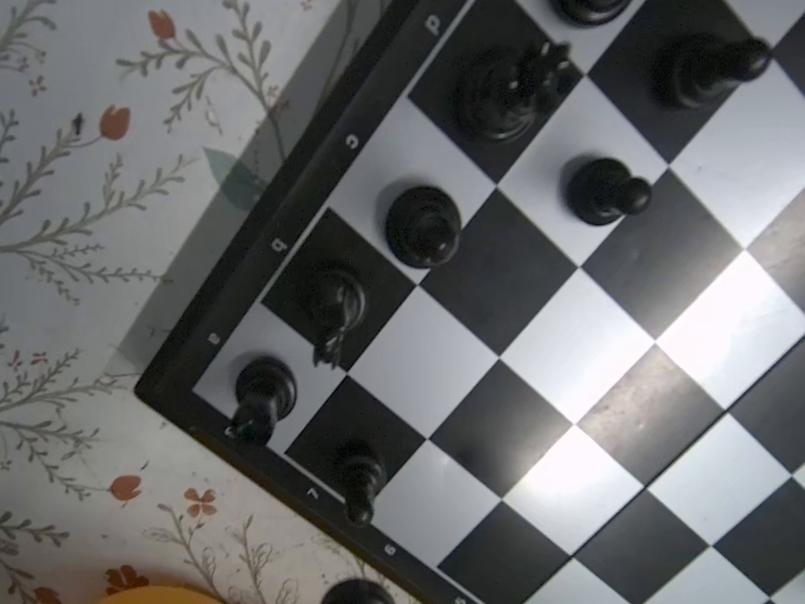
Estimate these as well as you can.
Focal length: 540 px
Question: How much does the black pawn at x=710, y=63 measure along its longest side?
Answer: ~0.022 meters.

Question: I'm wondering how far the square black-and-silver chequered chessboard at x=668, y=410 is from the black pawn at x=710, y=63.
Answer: ~0.087 meters.

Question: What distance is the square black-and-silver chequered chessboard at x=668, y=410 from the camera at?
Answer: ~0.162 meters.

